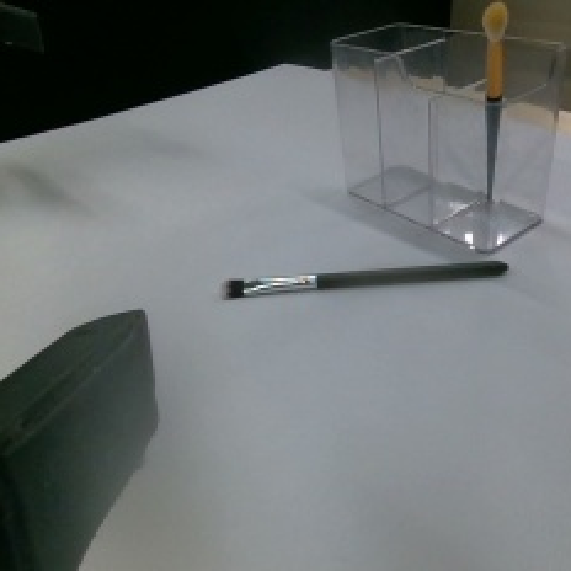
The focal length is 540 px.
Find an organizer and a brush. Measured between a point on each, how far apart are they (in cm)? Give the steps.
Organizer: pixel (427, 171), depth ≈ 30.3 cm
Brush: pixel (242, 289), depth ≈ 28.9 cm
Gap across the image ≈ 12.1 cm
Depth gap = 30.3 − 28.9 = 1.4 cm
Distance = √(gap across the image² + depth gap²) = √(12.1² + 1.4²) = 12.2 cm
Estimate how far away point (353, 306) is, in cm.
27.3
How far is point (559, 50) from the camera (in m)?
0.265
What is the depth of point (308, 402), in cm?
22.3
